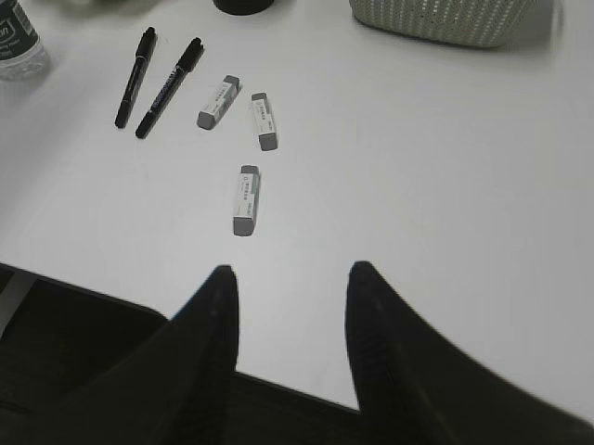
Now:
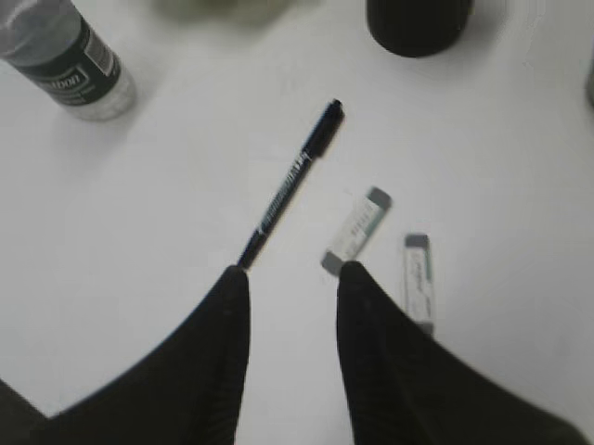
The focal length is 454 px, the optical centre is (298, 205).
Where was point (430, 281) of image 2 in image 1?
[269, 113]
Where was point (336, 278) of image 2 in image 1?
[209, 131]
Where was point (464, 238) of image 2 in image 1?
[291, 94]
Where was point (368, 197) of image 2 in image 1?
[224, 80]
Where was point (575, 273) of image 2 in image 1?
[362, 98]
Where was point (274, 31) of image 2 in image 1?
[149, 15]
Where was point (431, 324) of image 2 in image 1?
[273, 134]
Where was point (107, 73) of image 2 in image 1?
[28, 33]
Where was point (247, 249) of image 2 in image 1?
[141, 124]
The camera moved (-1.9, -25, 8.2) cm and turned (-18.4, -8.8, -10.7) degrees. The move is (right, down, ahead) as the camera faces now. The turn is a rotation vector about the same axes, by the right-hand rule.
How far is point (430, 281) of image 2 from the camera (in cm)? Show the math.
In image 1: (269, 113)
Lens distortion: small
With the camera's turn undone = (269, 113) rotated by (18.4, 8.8, 10.7) degrees = (375, -53)
Disparity in y = -53 - 281 = -334 px
Pixels from centre = -53 - 205 = -258 px
Depth = (focal length * move down - pixels from centre * move ahead) / disparity = (454 * (-25) - (-258) * 8.2) / (-334) = (-11350 - (-2115.6)) / (-334) = -9234.4 / (-334) = 27.6 cm
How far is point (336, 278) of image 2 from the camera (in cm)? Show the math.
In image 1: (209, 131)
Lens distortion: small
With the camera's turn undone = (209, 131) rotated by (18.4, 8.8, 10.7) degrees = (305, -40)
Disparity in y = -40 - 278 = -318 px
Pixels from centre = -40 - 205 = -245 px
Depth = (focal length * move down - pixels from centre * move ahead) / disparity = (454 * (-25) - (-245) * 8.2) / (-318) = (-11350 - (-2009)) / (-318) = -9341 / (-318) = 29.4 cm
